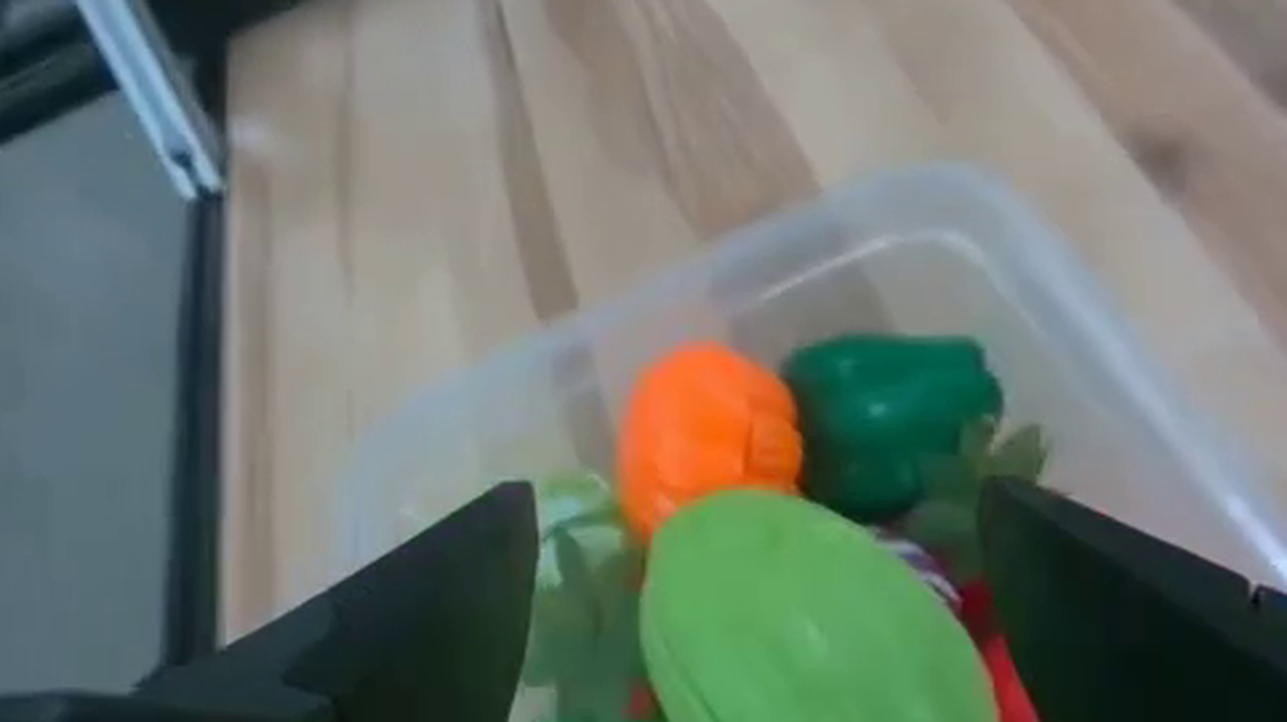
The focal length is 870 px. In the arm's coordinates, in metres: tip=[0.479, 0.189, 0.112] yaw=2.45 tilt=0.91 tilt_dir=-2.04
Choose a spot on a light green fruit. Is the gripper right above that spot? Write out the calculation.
Light green fruit: pixel (822, 651)
Where the gripper would land: (806, 588)
Offset right in the picture ≈ 0.002 m
Offset up in the picture ≈ -0.010 m
Picture right, in the arm's axes = (cos(yaw), sin(yaw)) = (cos(2.45), sin(2.45)) = (-0.770, 0.638)
Picture up, in the arm's axes = (-sin(yaw), cos(yaw)) = (-0.638, -0.770)
Move = offset right * picture right + offset up * picture up = 0.002 * (-0.770, 0.638) + (-0.010) * (-0.638, -0.770) = (0.005, 0.009) m
Goal = tip + move = (0.479, 0.189) + (0.005, 0.009) = (0.484, 0.198) m
Distance to move = sqrt(0.005^2 + 0.009^2) = 0.010 m
Lined up (within 0.02 m)? 0.010 < 0.02, so yes
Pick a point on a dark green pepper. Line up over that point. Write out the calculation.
Dark green pepper: pixel (893, 411)
Where the gripper would land: (806, 588)
Offset right in the picture ≈ 0.017 m
Offset up in the picture ≈ 0.049 m
Picture right, in the arm's axes = (cos(yaw), sin(yaw)) = (cos(2.45), sin(2.45)) = (-0.770, 0.638)
Picture up, in the arm's axes = (-sin(yaw), cos(yaw)) = (-0.638, -0.770)
Move = offset right * picture right + offset up * picture up = 0.017 * (-0.770, 0.638) + 0.049 * (-0.638, -0.770) = (-0.044, -0.027) m
Goal = tip + move = (0.479, 0.189) + (-0.044, -0.027) = (0.435, 0.162) m
Distance to move = sqrt((-0.044)^2 + (-0.027)^2) = 0.052 m
Lined up before moving (within 0.02 m)? 0.052 >= 0.02, so no
